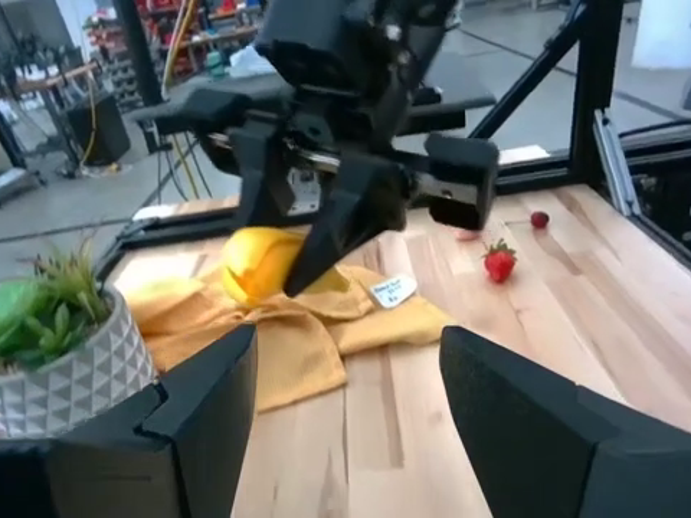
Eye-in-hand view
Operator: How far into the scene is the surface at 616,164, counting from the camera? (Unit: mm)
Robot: 641 mm
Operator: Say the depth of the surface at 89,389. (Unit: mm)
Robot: 342 mm
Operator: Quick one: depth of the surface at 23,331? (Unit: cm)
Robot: 33 cm
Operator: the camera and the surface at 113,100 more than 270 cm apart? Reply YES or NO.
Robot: YES
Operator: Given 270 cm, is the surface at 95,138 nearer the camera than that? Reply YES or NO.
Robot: NO
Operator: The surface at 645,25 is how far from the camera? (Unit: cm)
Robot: 335 cm
